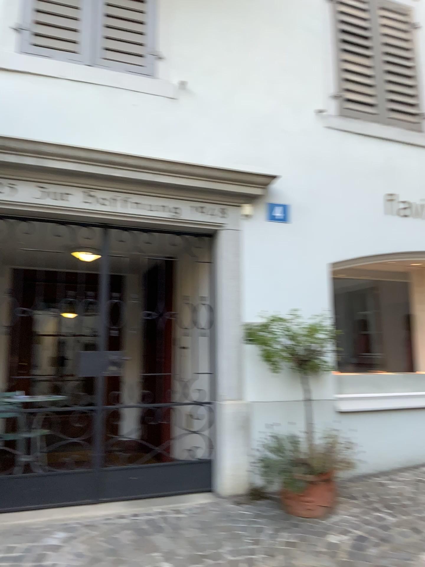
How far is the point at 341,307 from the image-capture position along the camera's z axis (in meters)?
3.84

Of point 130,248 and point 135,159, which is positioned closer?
point 135,159

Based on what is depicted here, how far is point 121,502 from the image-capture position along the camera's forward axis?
10.6ft

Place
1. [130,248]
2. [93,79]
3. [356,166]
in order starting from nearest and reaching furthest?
[93,79], [356,166], [130,248]

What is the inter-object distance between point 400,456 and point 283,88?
125 inches

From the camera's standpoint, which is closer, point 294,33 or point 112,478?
point 112,478

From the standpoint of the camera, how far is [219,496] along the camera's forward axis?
3385 millimetres

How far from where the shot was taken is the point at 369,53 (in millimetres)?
4387

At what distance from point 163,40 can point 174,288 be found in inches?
91.8

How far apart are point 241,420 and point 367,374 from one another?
3.98ft

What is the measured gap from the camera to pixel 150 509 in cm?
315

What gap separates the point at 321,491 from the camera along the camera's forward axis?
2.97m

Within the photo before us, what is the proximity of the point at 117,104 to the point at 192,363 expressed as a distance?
8.38ft

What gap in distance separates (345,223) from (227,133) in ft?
4.05

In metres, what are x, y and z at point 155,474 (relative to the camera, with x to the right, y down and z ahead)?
(-0.40, 1.39, 3.34)

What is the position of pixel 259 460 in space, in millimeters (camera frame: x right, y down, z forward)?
(339, 1311, 3389)

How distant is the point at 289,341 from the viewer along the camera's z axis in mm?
3271

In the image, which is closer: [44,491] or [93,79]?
[44,491]

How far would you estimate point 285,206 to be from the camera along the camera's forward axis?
3.81 meters

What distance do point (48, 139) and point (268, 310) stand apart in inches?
79.3

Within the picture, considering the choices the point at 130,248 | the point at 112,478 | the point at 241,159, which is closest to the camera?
the point at 112,478

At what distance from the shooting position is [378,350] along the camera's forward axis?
13.3ft

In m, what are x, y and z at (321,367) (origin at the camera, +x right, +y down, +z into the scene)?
(0.84, 0.69, 3.64)
